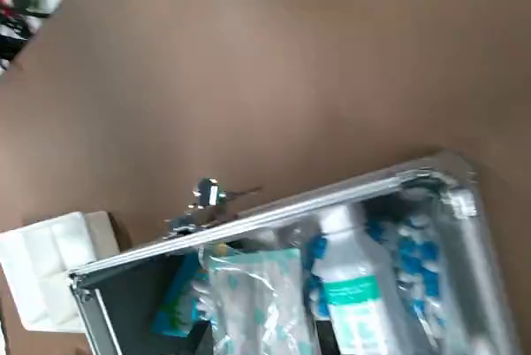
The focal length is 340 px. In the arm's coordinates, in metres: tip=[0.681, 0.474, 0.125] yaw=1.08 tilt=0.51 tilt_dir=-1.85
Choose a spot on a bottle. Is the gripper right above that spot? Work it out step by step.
Bottle: pixel (351, 297)
Where the gripper would land: (320, 282)
Offset right in the picture ≈ 0.022 m
Offset up in the picture ≈ -0.002 m
Picture right, in the arm's axes = (cos(yaw), sin(yaw)) = (cos(1.08), sin(1.08)) = (0.471, 0.882)
Picture up, in the arm's axes = (-sin(yaw), cos(yaw)) = (-0.882, 0.471)
Move = offset right · picture right + offset up · picture up = 0.022 · (0.471, 0.882) + (-0.002) · (-0.882, 0.471) = (0.012, 0.018) m
Goal = tip + move = (0.681, 0.474) + (0.012, 0.018) = (0.693, 0.492) m
Distance to move = √(0.012² + 0.018²) = 0.022 m
Lined up (within 0.02 m)? 0.022 ≥ 0.02, so no
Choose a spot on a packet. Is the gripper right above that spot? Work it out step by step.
Packet: pixel (256, 327)
Where the gripper would land: (320, 282)
Offset right in the picture ≈ -0.041 m
Offset up in the picture ≈ -0.036 m
Picture right, in the arm's axes = (cos(yaw), sin(yaw)) = (cos(1.08), sin(1.08)) = (0.471, 0.882)
Picture up, in the arm's axes = (-sin(yaw), cos(yaw)) = (-0.882, 0.471)
Move = offset right · picture right + offset up · picture up = -0.041 · (0.471, 0.882) + (-0.036) · (-0.882, 0.471) = (0.012, -0.053) m
Goal = tip + move = (0.681, 0.474) + (0.012, -0.053) = (0.693, 0.421) m
Distance to move = √(0.012² + (-0.053)²) = 0.054 m
Lined up (within 0.02 m)? 0.054 ≥ 0.02, so no
